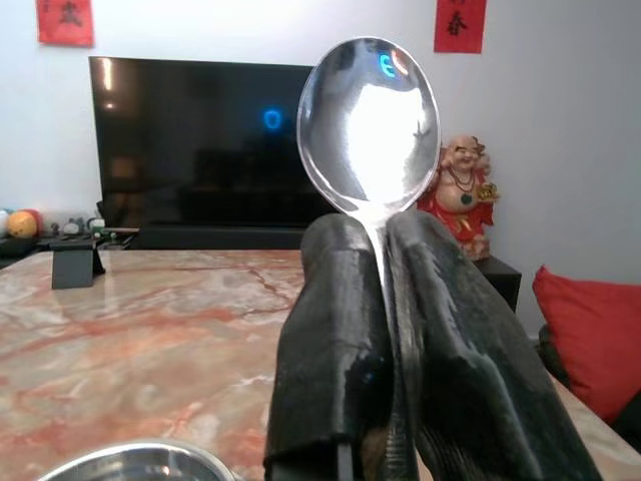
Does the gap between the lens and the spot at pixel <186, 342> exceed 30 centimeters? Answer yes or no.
Yes
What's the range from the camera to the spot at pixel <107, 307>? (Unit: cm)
~62.3 centimeters
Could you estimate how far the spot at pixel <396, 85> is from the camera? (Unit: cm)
~11.3 centimeters
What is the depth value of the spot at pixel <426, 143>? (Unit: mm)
~113 millimeters
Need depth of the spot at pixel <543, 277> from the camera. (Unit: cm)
~99.2 centimeters
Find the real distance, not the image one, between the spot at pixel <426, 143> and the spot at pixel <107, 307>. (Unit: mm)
~640 millimeters
